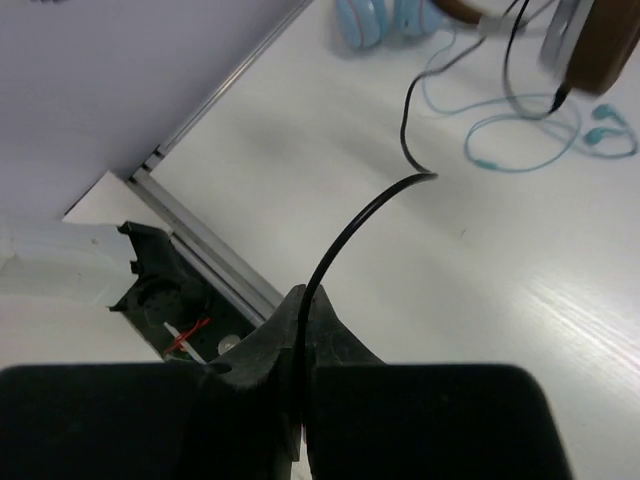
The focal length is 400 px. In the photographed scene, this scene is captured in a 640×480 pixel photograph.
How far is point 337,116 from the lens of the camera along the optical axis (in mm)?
554

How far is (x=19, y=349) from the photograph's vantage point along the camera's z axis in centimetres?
55.1

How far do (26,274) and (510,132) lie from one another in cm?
51.4

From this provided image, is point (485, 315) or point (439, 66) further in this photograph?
point (439, 66)

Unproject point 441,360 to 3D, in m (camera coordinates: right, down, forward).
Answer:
(0.124, 0.122, 0.407)

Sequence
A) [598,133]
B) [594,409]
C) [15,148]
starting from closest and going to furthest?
[594,409], [598,133], [15,148]

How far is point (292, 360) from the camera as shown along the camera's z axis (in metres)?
0.079

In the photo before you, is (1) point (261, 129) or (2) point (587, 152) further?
(1) point (261, 129)

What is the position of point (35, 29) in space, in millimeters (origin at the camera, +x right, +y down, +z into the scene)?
(-339, -253, 463)

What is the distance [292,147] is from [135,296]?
0.291 m

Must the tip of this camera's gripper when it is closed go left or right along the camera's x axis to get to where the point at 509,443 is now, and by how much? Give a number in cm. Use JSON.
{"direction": "right", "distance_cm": 1.9}

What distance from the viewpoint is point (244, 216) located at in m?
0.535

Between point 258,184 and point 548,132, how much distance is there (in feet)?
1.213

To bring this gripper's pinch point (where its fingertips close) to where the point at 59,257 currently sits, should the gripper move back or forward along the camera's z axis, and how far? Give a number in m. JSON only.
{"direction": "forward", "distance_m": 0.159}

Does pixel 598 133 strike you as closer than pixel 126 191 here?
Yes

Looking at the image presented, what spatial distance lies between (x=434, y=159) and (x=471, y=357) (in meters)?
0.238

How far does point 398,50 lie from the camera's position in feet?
1.859

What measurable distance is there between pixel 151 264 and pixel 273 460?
34.5cm

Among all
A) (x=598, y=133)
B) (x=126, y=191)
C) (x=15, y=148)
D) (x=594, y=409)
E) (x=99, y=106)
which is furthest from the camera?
(x=126, y=191)

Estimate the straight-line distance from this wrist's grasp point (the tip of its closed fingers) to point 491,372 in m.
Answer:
0.118

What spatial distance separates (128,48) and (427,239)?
485mm

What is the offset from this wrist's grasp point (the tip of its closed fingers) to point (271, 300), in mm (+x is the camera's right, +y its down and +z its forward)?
(-56, 51, 332)

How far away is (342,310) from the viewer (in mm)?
453

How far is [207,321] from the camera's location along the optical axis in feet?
1.587

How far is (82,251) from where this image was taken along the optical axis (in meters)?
0.325

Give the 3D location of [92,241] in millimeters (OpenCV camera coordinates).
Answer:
(-199, -1, 340)

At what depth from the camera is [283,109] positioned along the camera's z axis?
1.918 ft
